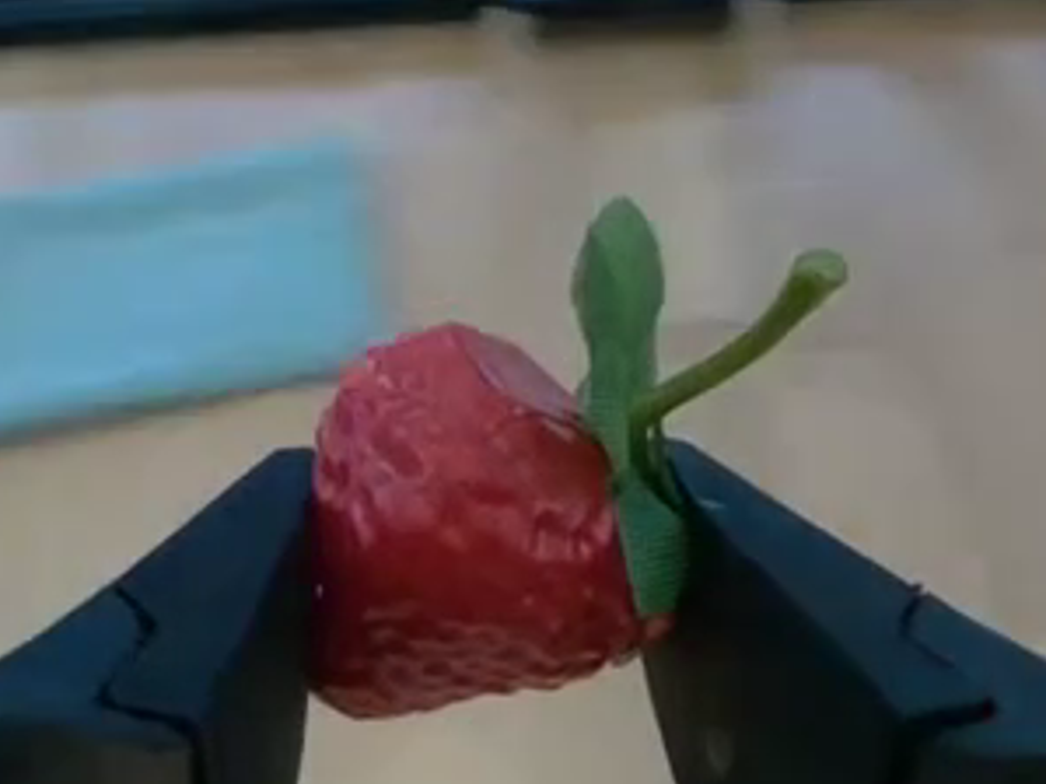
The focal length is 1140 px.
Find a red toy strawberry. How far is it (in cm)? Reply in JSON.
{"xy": [495, 488], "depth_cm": 8.5}
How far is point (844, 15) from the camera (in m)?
0.491
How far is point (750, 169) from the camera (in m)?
0.427
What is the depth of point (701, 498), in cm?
9.0
